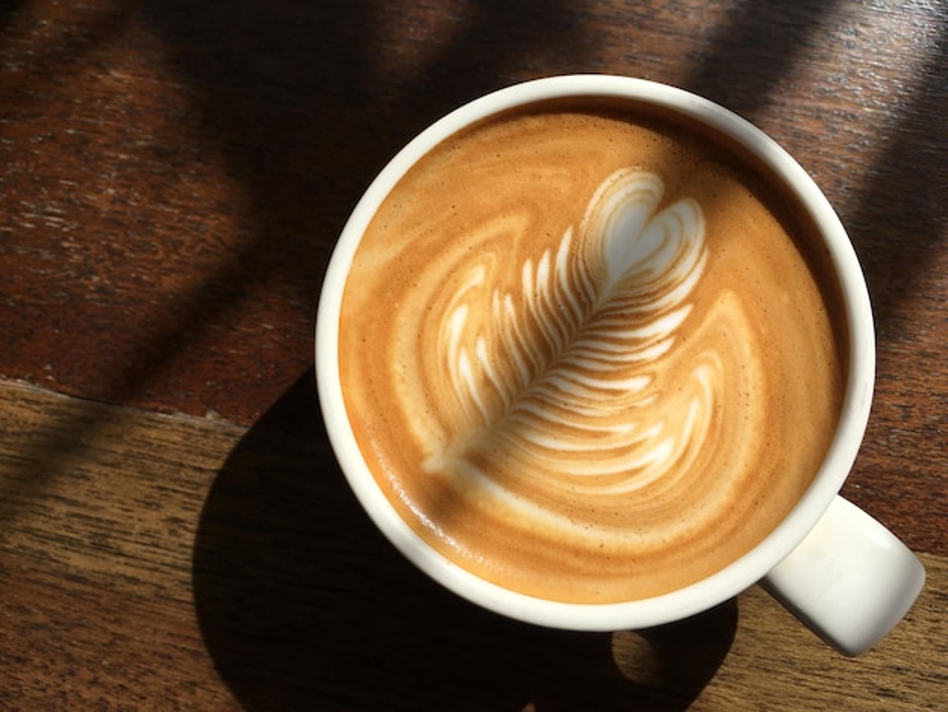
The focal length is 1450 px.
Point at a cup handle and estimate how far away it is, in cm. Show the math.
Pixel: (848, 579)
Opposite edges: (767, 574), (921, 588)
Span in the image = sqrt((921 - 767)^2 + (588 - 574)^2) = 155 px
Physical span: about 2.8 cm
Distance = focal length * physical span / span in the image = 1450 * 2.8 / 155 = 26.2 cm
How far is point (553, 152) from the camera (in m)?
0.268
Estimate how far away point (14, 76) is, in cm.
31.5
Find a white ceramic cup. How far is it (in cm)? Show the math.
Pixel: (798, 549)
Opposite edges: (380, 176), (898, 617)
Span in the image = sqrt((898 - 380)^2 + (617 - 176)^2) = 680 px
Physical span: about 12.2 cm
Distance = focal length * physical span / span in the image = 1450 * 12.2 / 680 = 26.0 cm
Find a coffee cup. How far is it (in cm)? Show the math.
Pixel: (611, 367)
Opposite edges: (383, 171), (901, 617)
Span in the image = sqrt((901 - 383)^2 + (617 - 171)^2) = 684 px
Physical span: about 12.4 cm
Distance = focal length * physical span / span in the image = 1450 * 12.4 / 684 = 26.3 cm
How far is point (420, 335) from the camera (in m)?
0.267
